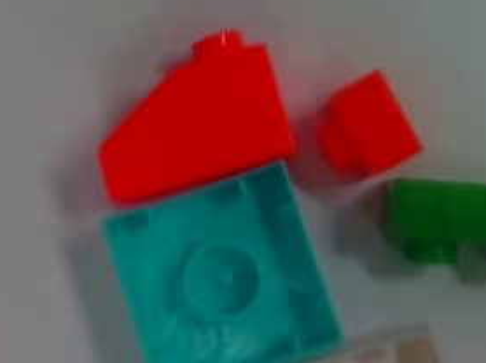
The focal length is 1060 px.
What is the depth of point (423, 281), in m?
0.19
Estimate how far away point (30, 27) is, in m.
0.19
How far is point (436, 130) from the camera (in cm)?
19.2
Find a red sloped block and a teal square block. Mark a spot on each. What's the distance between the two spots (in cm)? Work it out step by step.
Red sloped block: pixel (214, 123), depth ≈ 17.7 cm
Teal square block: pixel (217, 269), depth ≈ 17.9 cm
Gap in the image plane ≈ 2.5 cm
Depth gap = 17.9 - 17.7 = 0.2 cm
Straight-line distance = sqrt(gap in the image plane^2 + depth gap^2) = sqrt(2.5^2 + 0.2^2) = 2.5 cm
